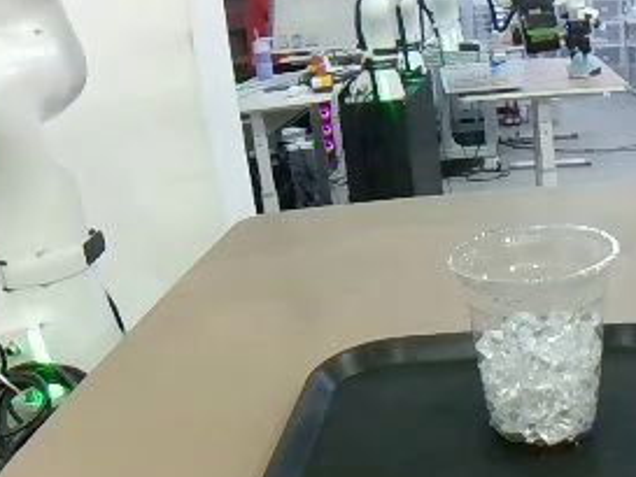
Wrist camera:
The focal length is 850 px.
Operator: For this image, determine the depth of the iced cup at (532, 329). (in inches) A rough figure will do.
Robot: The camera is 16 inches from the iced cup at (532, 329).
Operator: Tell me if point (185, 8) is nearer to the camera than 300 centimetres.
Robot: Yes.
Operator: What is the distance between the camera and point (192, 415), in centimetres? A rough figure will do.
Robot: It's 54 centimetres away.
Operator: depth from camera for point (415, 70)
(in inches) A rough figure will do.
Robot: 132 inches or so.
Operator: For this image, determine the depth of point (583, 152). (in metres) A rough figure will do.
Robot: Its depth is about 4.59 metres.
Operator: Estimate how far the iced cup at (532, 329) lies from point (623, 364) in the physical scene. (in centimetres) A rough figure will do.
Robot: My estimate is 13 centimetres.
